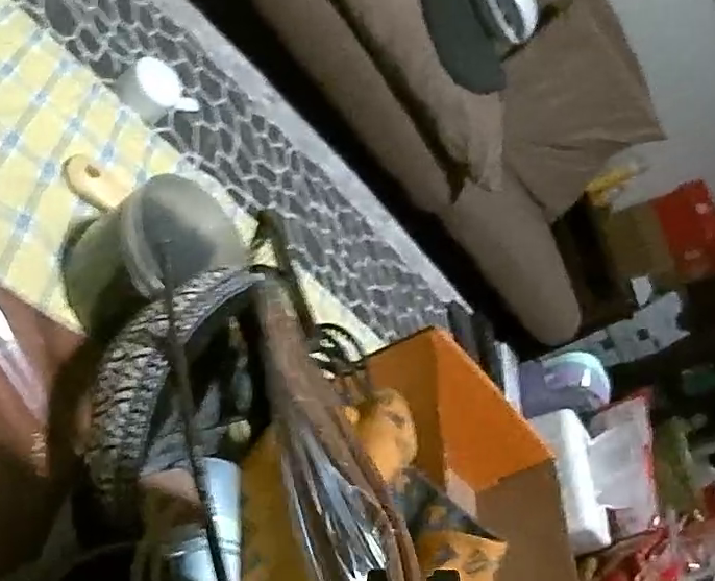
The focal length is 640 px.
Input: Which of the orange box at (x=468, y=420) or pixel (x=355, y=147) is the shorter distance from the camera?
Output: the orange box at (x=468, y=420)
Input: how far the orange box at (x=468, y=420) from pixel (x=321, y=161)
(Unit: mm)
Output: roughly 299 millimeters
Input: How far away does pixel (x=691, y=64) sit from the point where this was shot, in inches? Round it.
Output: roughly 75 inches
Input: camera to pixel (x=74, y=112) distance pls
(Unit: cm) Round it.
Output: roughly 36 centimeters
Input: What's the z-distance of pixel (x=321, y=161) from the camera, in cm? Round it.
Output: roughly 65 centimeters
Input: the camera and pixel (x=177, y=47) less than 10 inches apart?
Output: no
